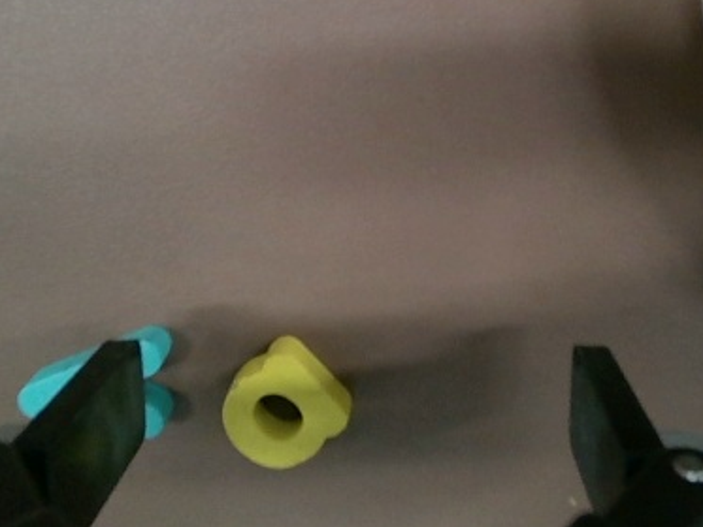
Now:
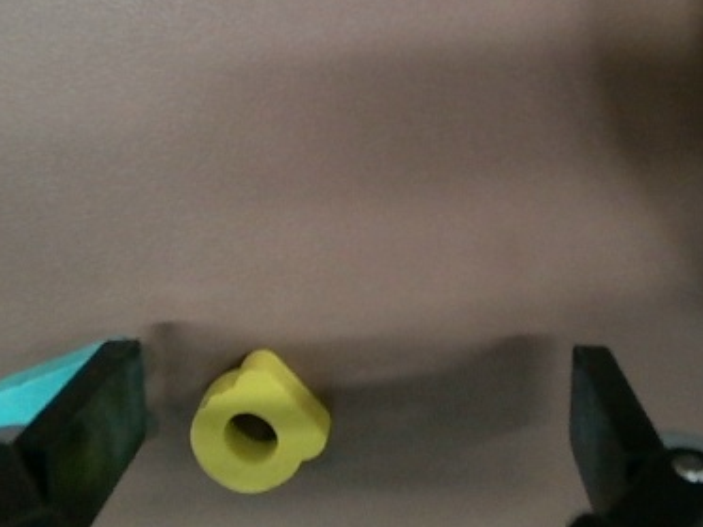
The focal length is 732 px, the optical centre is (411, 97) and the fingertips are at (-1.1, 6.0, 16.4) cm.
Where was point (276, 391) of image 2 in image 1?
[301, 374]
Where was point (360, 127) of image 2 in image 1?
[375, 127]
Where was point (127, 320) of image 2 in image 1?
[161, 310]
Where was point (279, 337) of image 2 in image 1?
[303, 324]
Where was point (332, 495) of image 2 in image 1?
[355, 469]
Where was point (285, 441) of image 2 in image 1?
[309, 420]
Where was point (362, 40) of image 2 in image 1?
[374, 46]
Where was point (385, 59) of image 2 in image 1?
[396, 63]
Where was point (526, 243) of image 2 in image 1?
[532, 232]
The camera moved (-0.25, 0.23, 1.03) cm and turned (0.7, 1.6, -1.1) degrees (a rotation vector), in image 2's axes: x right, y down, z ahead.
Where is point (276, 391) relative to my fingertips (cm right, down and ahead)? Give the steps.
In image 1: (301, 374)
Lens distortion: small
Corrected for the turn = (301, 374) rotated by (-0.7, -1.6, 1.1) degrees = (274, 383)
Disparity in y = 383 - 391 = -8 px, too small to triangulate
Depth by eye ≈ 14.7 cm
Right of the camera = (x - centre x) · depth / focal length = (276 - 411) · 14.7 / 732 = -2.7 cm
Down from the camera = (y - centre y) · depth / focal length = (391 - 97) · 14.7 / 732 = 5.9 cm
Offset = (right, down, depth) - fingertips = (-2.7, 5.9, 14.7) - (-1.1, 6.0, 16.4) = (-1.6, -0.1, -1.7) cm
If I closed now, would that point be between the fingertips? yes
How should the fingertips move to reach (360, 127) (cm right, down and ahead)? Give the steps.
In image 1: (375, 127)
Lens distortion: small
Corrected for the turn = (375, 127) rotated by (-0.7, -1.6, 1.1) degrees = (354, 135)
Disparity in y = 135 - 127 = 8 px, too small to triangulate
Depth by eye ≈ 14.8 cm
Right of the camera = (x - centre x) · depth / focal length = (360 - 411) · 14.8 / 732 = -1.0 cm
Down from the camera = (y - centre y) · depth / focal length = (127 - 97) · 14.8 / 732 = 0.6 cm
Offset = (right, down, depth) - fingertips = (-1.0, 0.6, 14.8) - (-1.1, 6.0, 16.4) = (0.1, -5.4, -1.6) cm
If I closed now, would that point be between the fingertips? no
